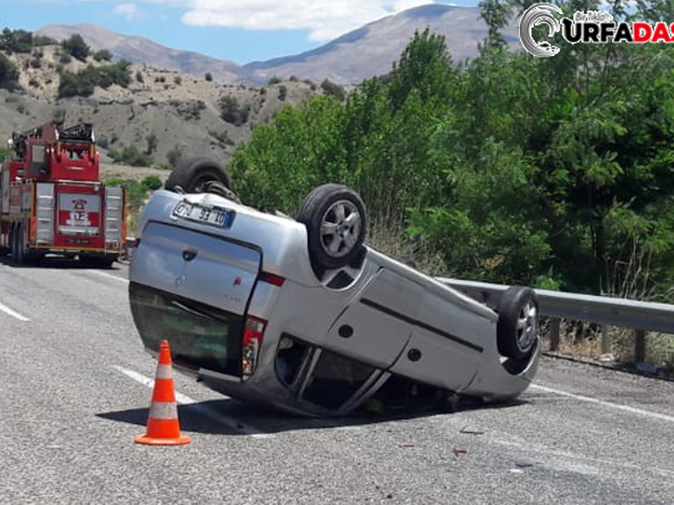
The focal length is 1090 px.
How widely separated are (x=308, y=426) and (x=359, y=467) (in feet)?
4.34

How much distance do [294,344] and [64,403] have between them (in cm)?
216

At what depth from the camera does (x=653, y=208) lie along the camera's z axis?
2006 cm

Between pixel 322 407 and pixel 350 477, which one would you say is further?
pixel 322 407

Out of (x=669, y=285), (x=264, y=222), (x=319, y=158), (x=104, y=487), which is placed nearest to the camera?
(x=104, y=487)

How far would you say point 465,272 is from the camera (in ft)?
67.4

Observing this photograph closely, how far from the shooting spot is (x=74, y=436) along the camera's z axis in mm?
7510

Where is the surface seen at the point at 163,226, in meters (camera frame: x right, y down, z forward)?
(-1.32, -0.20, 8.21)

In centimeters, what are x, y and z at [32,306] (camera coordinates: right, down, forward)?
(-467, 84, 1655)

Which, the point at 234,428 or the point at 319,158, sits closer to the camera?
the point at 234,428

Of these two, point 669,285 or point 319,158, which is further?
point 319,158

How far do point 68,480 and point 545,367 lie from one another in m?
6.98

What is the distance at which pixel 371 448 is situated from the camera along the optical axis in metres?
7.50

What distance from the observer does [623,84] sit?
20404 mm

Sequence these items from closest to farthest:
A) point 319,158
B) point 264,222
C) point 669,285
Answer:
point 264,222, point 669,285, point 319,158

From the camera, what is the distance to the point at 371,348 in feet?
26.6

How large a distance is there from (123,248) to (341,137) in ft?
21.5

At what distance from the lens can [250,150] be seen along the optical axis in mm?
43962

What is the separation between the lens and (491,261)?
20.7 meters

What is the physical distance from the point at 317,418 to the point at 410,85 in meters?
29.7

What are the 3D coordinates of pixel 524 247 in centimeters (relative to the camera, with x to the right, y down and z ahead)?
(338, -8, 1980)

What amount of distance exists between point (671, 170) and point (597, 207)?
143 cm

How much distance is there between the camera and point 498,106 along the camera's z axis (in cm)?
2115
